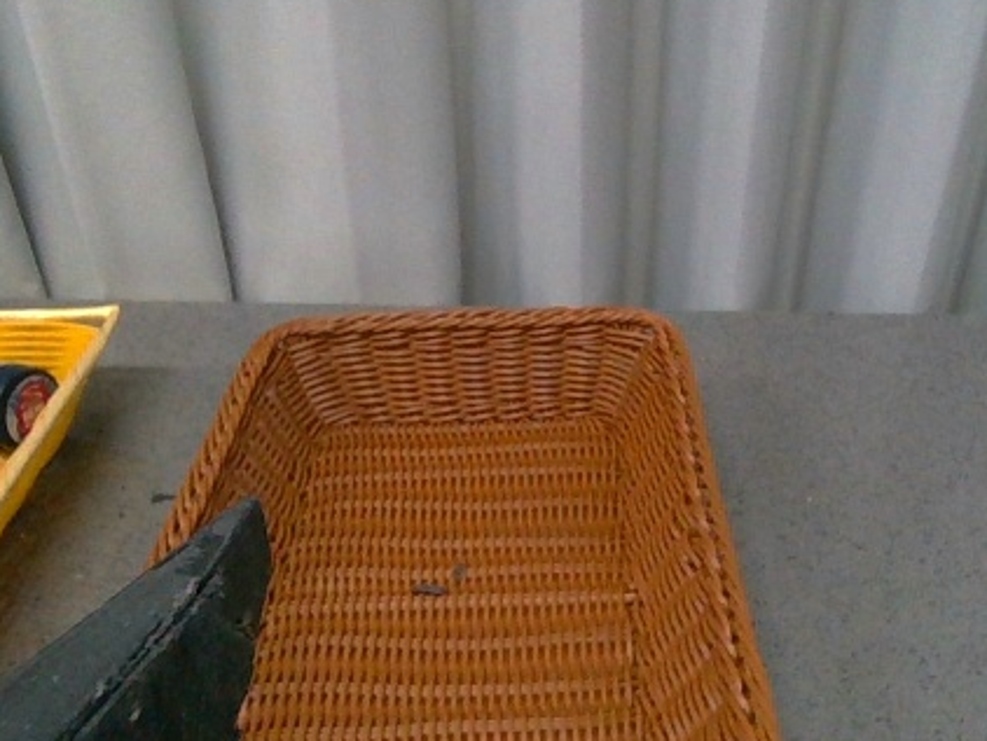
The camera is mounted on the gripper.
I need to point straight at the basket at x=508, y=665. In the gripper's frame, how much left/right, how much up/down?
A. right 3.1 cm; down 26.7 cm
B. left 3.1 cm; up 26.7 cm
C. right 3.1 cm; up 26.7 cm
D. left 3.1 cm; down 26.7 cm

D

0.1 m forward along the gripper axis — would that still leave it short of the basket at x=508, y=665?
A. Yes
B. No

A

